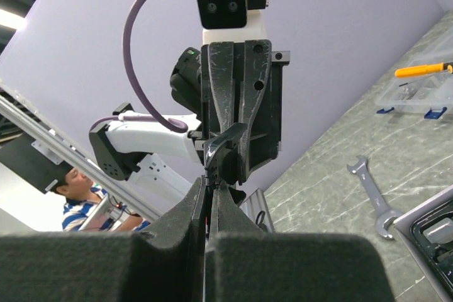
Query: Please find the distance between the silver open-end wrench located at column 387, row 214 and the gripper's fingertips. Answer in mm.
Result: 382 mm
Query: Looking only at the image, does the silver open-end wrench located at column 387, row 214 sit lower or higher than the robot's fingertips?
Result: lower
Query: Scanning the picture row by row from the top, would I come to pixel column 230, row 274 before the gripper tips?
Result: no
